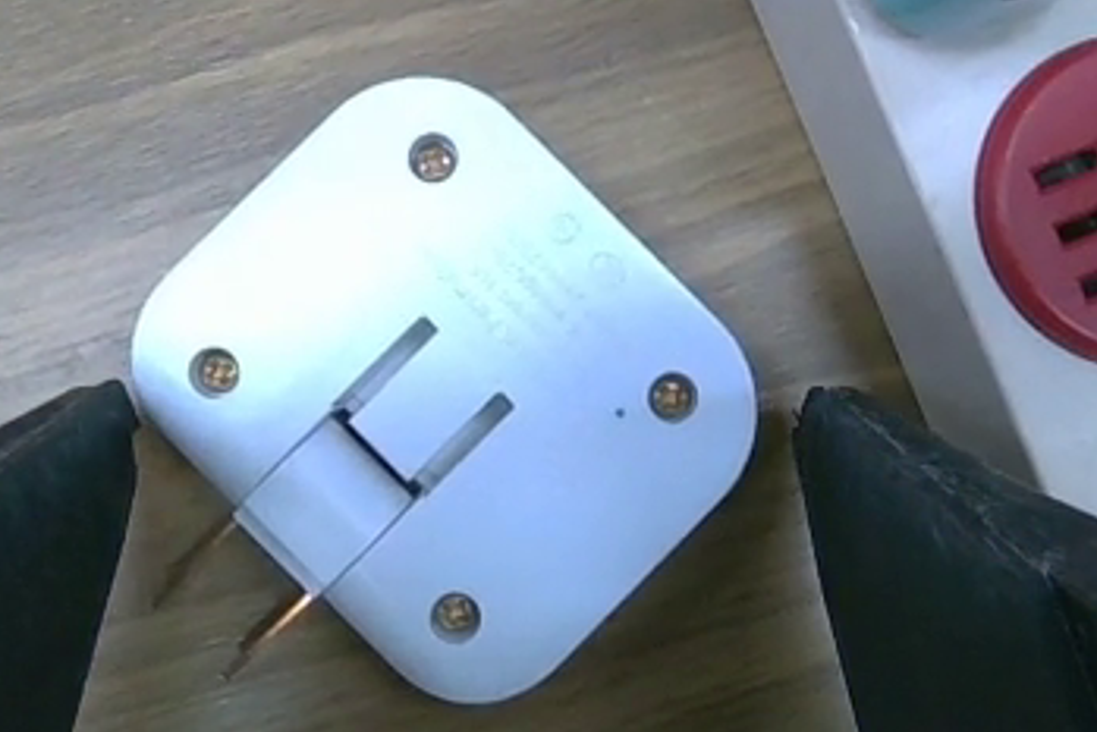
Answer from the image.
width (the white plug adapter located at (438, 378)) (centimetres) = 6.5
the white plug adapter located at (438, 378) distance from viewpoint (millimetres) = 145
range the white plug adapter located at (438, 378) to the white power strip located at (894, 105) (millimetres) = 60
